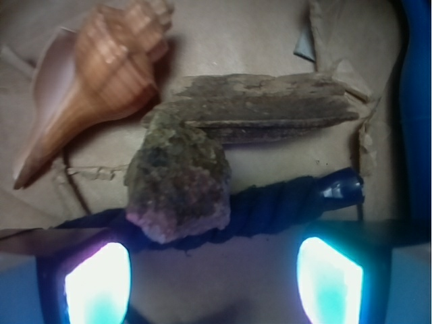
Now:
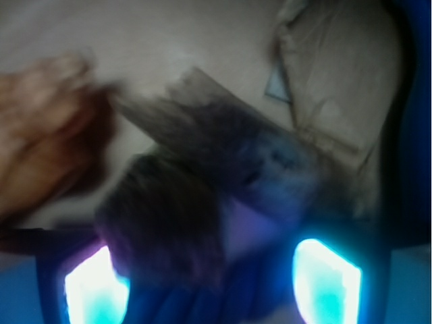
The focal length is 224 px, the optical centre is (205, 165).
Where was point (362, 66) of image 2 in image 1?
[369, 36]
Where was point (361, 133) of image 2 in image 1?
[369, 88]
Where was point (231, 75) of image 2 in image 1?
[269, 36]
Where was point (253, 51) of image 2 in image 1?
[286, 19]
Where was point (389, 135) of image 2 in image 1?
[391, 91]
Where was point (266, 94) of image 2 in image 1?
[294, 53]
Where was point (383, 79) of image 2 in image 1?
[386, 48]
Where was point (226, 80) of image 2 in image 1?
[264, 40]
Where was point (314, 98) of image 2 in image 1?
[332, 57]
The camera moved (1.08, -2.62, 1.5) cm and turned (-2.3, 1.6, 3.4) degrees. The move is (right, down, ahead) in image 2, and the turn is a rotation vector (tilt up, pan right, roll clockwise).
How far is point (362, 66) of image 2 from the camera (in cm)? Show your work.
In image 1: (369, 36)
Lens distortion: too large to triangulate
Depth ~ 6.2 cm
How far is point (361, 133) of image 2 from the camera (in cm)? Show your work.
In image 1: (369, 88)
Lens distortion: too large to triangulate
Depth ~ 6.4 cm
